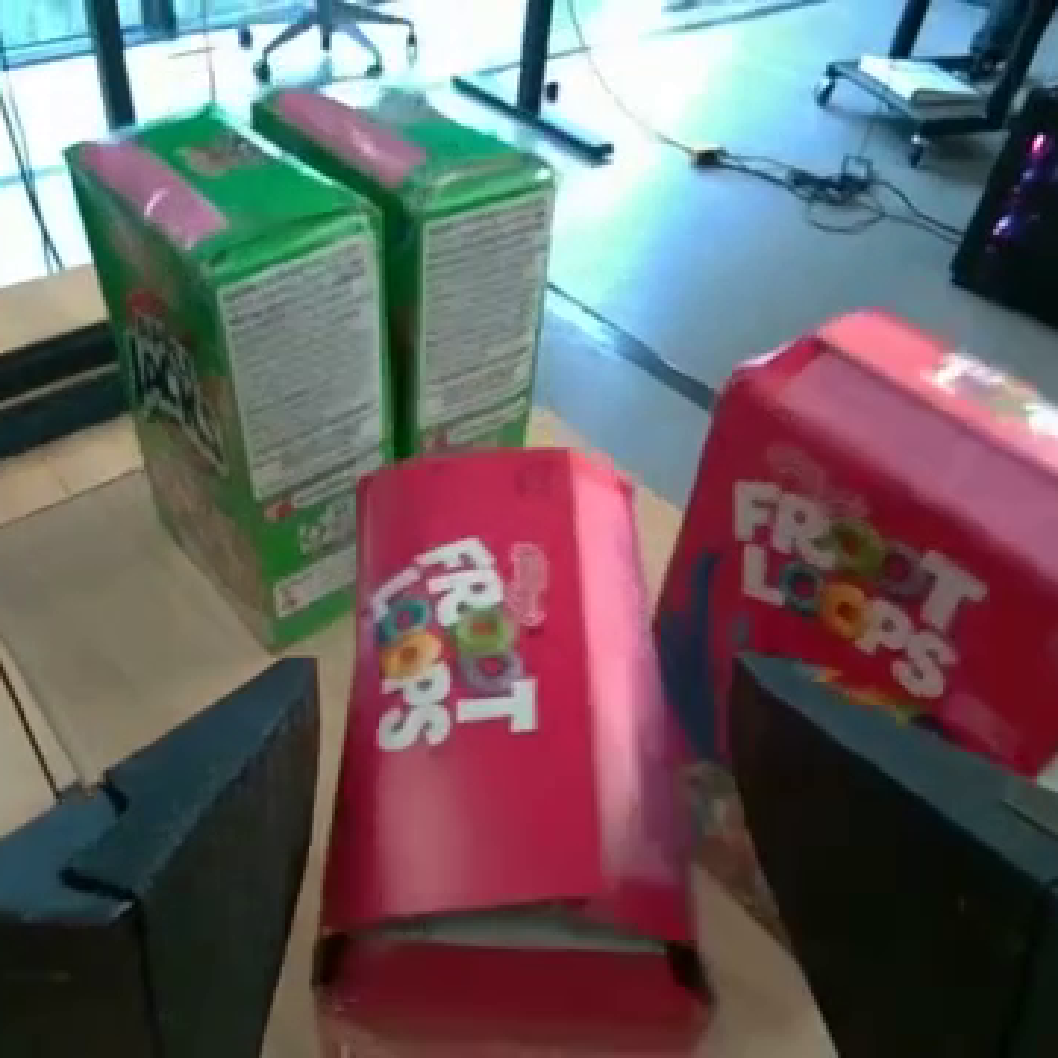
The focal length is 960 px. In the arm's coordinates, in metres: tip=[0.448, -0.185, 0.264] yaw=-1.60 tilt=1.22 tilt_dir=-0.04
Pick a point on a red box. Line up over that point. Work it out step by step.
Red box: pixel (498, 706)
Going straight down, the gripper lands at: (537, 691)
Offset right in the image ≈ -0.006 m
Offset up in the image ≈ -0.007 m
Image right, in the arm's axes = (cos(yaw), sin(yaw)) = (cos(-1.60), sin(-1.60)) = (-0.029, -1.000)
Image up, in the arm's axes = (-sin(yaw), cos(yaw)) = (1.000, -0.029)
Move = offset right * image right + offset up * image up = -0.006 * (-0.029, -1.000) + (-0.007) * (1.000, -0.029) = (-0.007, 0.006) m
Target = tip + move = (0.448, -0.185) + (-0.007, 0.006) = (0.441, -0.179) m
Length of the move = sqrt((-0.007)^2 + 0.006^2) = 0.009 m
Lined up before moving (within 0.02 m)? 0.009 < 0.02, so yes
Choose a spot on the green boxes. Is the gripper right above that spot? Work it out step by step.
Green boxes: pixel (310, 351)
Going straight down, the gripper lands at: (537, 691)
Offset right in the image ≈ -0.039 m
Offset up in the image ≈ 0.110 m
Image right, in the arm's axes = (cos(yaw), sin(yaw)) = (cos(-1.60), sin(-1.60)) = (-0.029, -1.000)
Image up, in the arm's axes = (-sin(yaw), cos(yaw)) = (1.000, -0.029)
Move = offset right * image right + offset up * image up = -0.039 * (-0.029, -1.000) + 0.110 * (1.000, -0.029) = (0.111, 0.036) m
Target = tip + move = (0.448, -0.185) + (0.111, 0.036) = (0.559, -0.149) m
Length of the move = sqrt(0.111^2 + 0.036^2) = 0.117 m
Lined up (within 0.02 m)? 0.117 >= 0.02, so no
